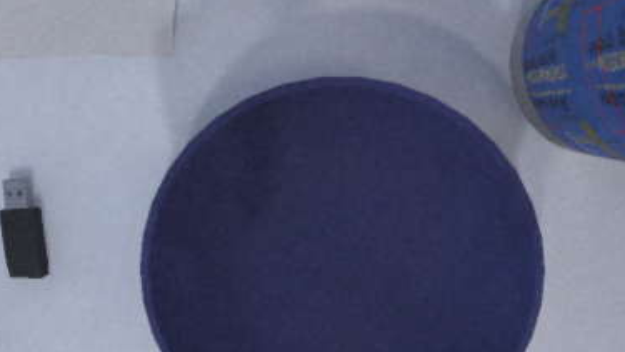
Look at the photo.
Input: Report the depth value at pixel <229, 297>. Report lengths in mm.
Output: 183 millimetres from the camera.
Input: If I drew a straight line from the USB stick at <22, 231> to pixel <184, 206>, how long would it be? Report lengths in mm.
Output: Best guess: 78 millimetres.
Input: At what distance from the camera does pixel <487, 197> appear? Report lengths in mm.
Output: 161 millimetres.
